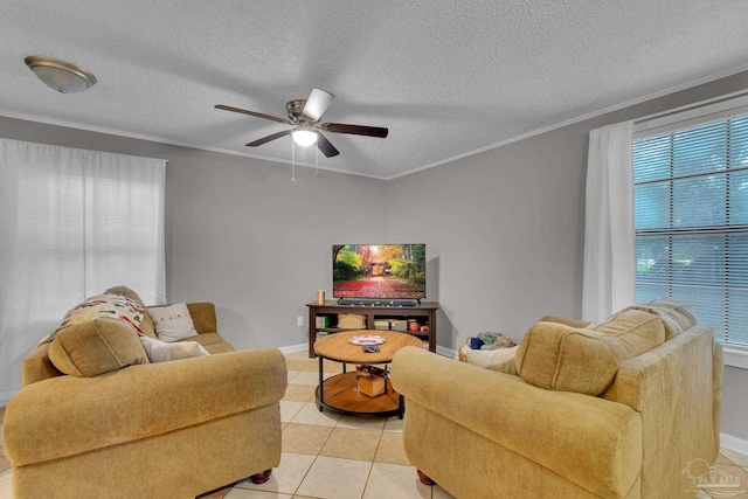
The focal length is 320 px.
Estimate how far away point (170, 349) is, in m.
1.605
